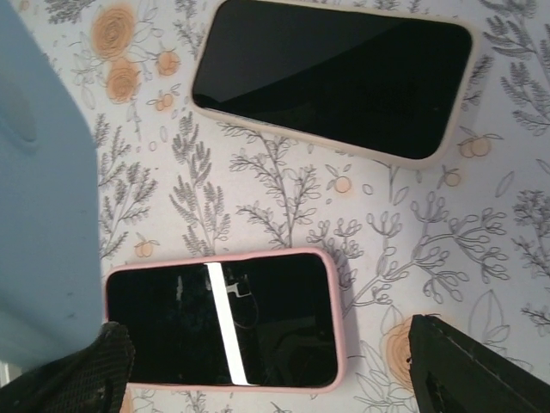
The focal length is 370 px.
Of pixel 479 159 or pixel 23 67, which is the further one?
pixel 479 159

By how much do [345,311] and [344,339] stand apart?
15mm

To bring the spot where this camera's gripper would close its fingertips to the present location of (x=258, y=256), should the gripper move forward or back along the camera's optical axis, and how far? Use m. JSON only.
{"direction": "forward", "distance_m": 0.110}

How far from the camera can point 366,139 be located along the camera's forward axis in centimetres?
19.1

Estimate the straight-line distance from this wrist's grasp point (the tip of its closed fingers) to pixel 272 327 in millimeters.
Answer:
108

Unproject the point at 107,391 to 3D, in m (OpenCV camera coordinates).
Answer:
(-0.039, 0.043, 0.085)

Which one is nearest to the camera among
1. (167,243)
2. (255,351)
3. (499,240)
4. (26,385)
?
(26,385)

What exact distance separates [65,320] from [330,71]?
0.18 metres

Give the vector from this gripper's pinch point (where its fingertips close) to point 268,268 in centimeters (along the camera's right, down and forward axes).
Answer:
(-0.3, -0.1, 10.7)

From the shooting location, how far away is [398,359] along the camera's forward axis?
0.619 ft

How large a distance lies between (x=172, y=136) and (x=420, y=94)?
152 millimetres

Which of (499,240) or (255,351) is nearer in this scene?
(499,240)

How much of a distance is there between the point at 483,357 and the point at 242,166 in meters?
0.17

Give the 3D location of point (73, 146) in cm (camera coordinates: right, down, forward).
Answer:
(-4.9, -1.4, 8.7)

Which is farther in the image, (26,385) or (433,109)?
(433,109)

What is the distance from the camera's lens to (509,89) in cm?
18.3

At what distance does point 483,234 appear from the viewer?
7.15 inches

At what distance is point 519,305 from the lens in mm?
174

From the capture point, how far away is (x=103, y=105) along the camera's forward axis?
0.861ft

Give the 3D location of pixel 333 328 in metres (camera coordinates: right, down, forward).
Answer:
(0.030, 0.063, 0.190)

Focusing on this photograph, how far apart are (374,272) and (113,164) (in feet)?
0.61

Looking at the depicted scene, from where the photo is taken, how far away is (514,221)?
178 millimetres

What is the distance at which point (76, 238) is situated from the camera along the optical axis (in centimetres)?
7.1

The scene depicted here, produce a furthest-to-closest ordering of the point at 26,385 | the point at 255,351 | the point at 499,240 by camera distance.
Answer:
the point at 255,351 > the point at 499,240 > the point at 26,385

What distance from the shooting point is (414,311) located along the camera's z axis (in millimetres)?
188

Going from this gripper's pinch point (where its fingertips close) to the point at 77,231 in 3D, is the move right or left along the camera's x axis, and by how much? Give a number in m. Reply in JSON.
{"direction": "left", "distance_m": 0.039}

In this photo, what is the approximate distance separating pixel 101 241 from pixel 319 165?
0.16m
